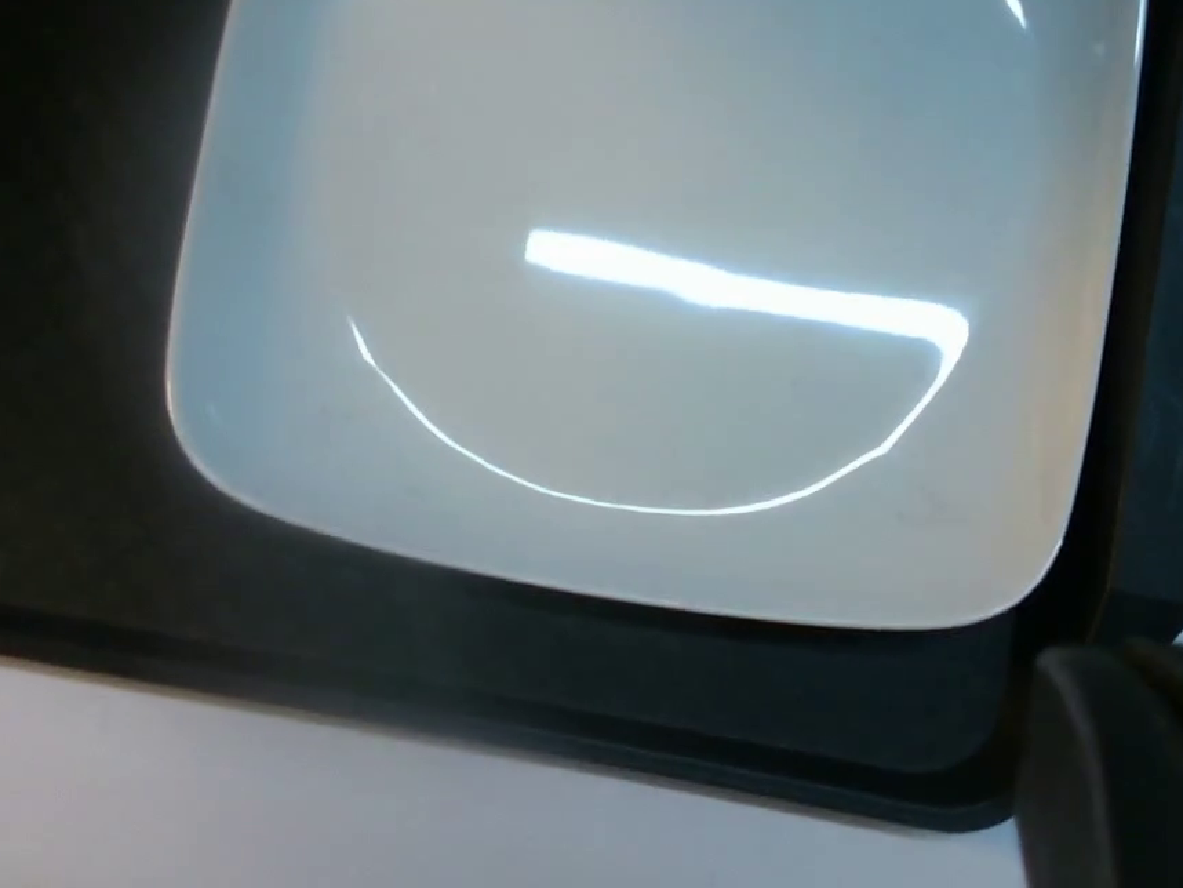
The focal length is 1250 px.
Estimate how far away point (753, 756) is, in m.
0.329
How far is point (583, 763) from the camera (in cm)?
32.9
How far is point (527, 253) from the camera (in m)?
0.341
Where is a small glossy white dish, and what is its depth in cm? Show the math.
Location: (647, 265)
Edge pixels: (196, 182), (1111, 273)
Apparent span = √((1111 − 196)² + (273 − 182)²) = 920 px
True span ≈ 24.6 cm
Distance from the camera = focal length × true span ÷ apparent span = 1250 × 24.6 ÷ 920 = 33.4 cm
